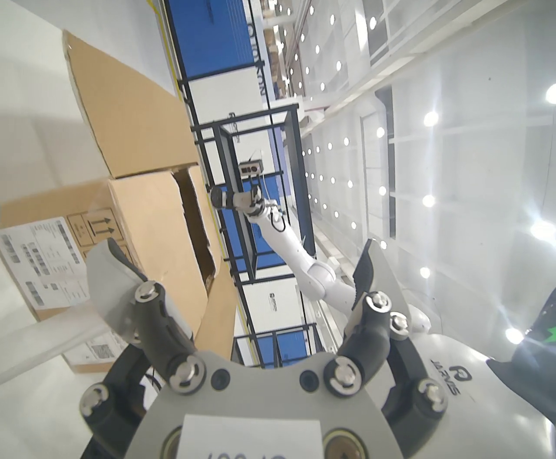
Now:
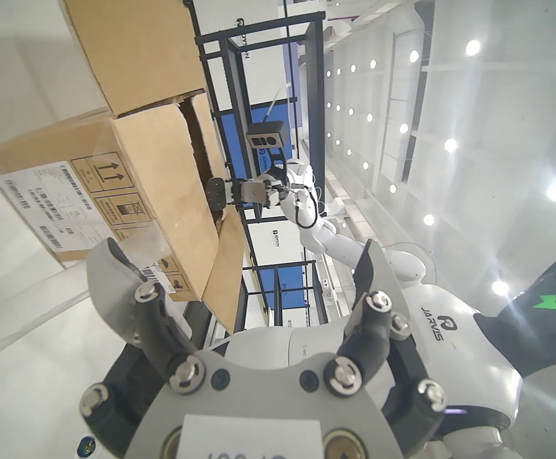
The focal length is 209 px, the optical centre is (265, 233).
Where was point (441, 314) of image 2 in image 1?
[452, 364]
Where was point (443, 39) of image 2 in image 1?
[403, 116]
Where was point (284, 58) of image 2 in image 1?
[270, 141]
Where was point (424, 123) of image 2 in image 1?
[400, 185]
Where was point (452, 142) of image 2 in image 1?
[429, 198]
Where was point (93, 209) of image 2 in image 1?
[80, 263]
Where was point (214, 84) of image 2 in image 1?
[210, 163]
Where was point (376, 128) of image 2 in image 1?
[357, 192]
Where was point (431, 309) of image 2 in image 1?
[441, 360]
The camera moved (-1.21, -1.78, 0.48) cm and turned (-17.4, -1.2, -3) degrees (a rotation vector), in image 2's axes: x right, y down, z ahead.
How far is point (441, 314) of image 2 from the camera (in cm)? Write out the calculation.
Same point in image 1: (452, 364)
Lens distortion: too large to triangulate
Depth by eye ≈ 39.5 cm
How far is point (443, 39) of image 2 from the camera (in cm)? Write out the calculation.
Same point in image 1: (403, 116)
Lens distortion: too large to triangulate
Depth by eye ≈ 319.7 cm
